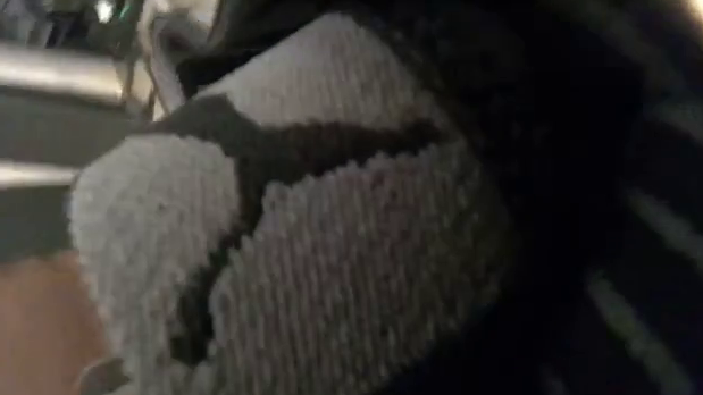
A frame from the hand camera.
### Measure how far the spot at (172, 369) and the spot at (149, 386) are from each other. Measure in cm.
0.3 cm or so.

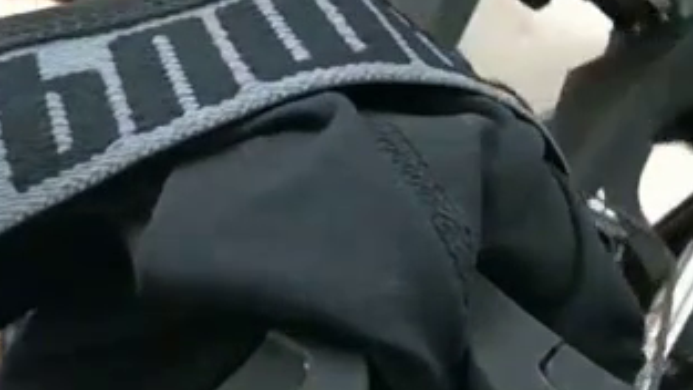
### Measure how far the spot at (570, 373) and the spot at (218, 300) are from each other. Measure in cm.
3.9 cm or so.

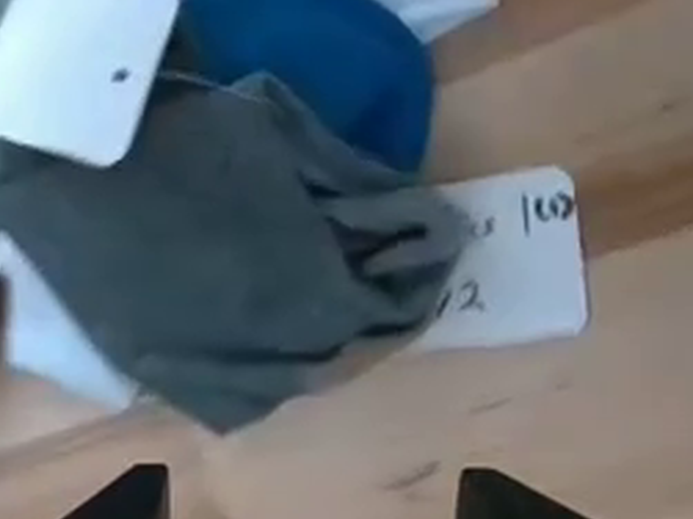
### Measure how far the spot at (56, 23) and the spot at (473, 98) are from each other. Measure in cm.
8.7 cm or so.

